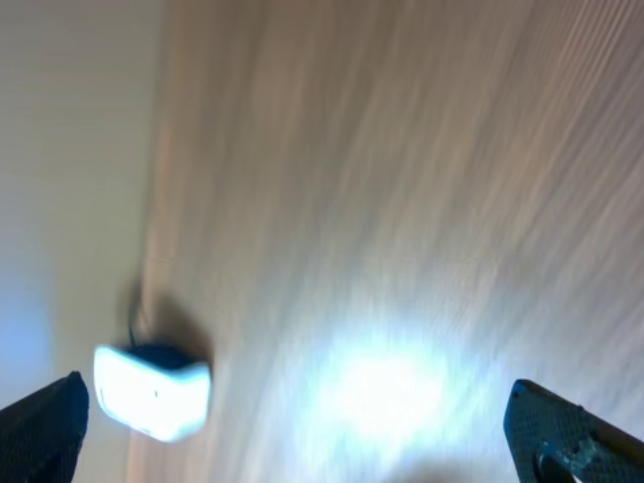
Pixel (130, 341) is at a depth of 58 centimetres.
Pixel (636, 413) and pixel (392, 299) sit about 17 centimetres from each other.
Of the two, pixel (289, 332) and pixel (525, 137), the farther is pixel (289, 332).
